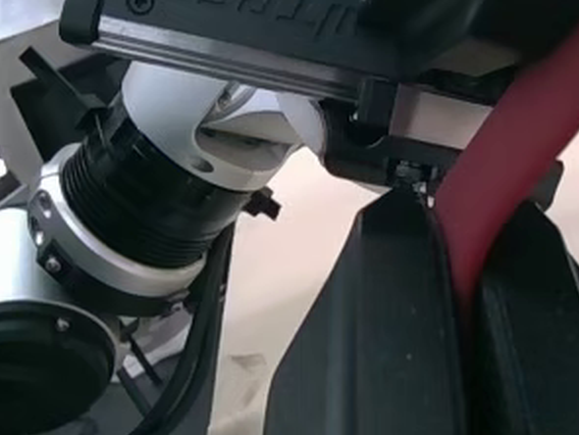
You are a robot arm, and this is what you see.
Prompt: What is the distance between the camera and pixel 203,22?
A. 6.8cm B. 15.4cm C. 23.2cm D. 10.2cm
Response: D. 10.2cm

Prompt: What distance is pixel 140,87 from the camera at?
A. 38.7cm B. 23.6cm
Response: B. 23.6cm

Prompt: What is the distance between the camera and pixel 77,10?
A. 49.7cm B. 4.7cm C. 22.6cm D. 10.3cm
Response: D. 10.3cm

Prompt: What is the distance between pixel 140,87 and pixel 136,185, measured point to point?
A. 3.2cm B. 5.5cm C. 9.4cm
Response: A. 3.2cm

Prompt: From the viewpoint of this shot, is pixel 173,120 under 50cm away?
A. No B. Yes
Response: B. Yes

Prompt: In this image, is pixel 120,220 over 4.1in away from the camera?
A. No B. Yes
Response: B. Yes

